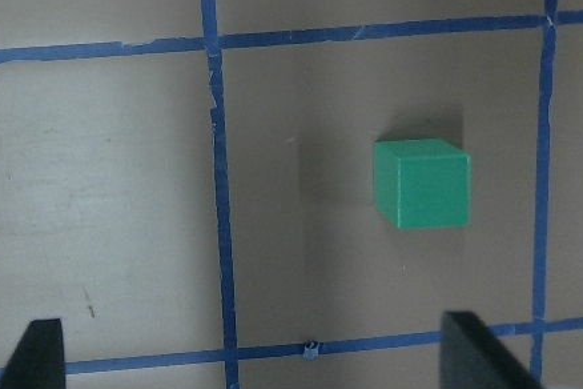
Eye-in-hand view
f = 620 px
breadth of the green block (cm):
6.5
